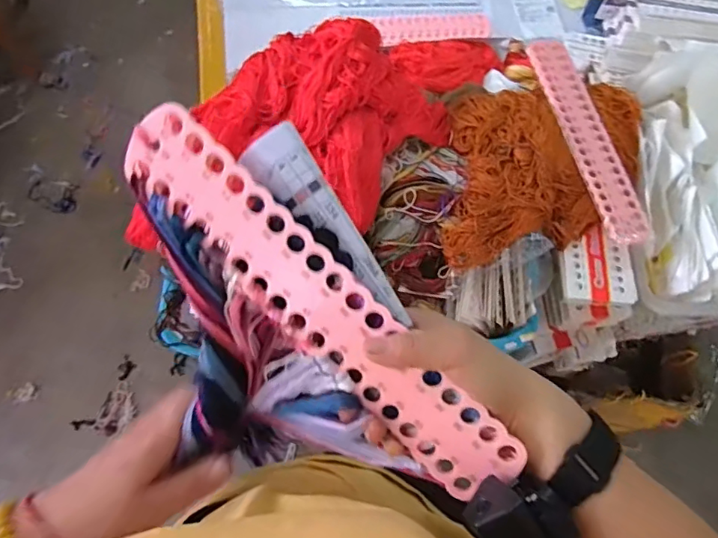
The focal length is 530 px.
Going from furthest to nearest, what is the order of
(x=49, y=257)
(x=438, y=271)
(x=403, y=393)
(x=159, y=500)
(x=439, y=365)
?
(x=49, y=257) > (x=438, y=271) > (x=159, y=500) > (x=403, y=393) > (x=439, y=365)

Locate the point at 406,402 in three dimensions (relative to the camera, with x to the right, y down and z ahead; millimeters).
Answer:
(29, 80, 314)

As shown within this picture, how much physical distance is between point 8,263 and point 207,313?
144.8 cm

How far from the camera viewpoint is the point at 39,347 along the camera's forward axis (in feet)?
4.633

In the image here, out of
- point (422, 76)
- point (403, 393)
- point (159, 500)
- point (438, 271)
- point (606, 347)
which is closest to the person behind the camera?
point (403, 393)

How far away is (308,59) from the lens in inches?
25.70

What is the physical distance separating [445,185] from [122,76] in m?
1.524

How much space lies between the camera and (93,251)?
148.4cm

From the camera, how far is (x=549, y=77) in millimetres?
670

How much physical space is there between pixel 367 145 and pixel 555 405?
417 millimetres

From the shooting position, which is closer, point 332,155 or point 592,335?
point 332,155

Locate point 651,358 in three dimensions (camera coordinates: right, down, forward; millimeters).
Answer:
(696, 214, 1193)

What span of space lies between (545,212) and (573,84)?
198mm

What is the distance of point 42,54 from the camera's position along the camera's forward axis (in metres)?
1.685

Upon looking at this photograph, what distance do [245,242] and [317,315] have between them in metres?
0.060

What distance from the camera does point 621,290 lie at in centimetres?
62.3

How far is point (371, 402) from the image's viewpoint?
32.2cm

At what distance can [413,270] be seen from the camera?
0.623m

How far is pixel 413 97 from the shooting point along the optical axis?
2.145 feet

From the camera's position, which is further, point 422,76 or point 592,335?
point 422,76

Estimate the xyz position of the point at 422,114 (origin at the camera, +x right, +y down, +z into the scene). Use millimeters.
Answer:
(80, -194, 654)

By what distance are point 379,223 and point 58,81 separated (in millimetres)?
1496

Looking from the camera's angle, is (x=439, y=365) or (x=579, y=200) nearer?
(x=439, y=365)
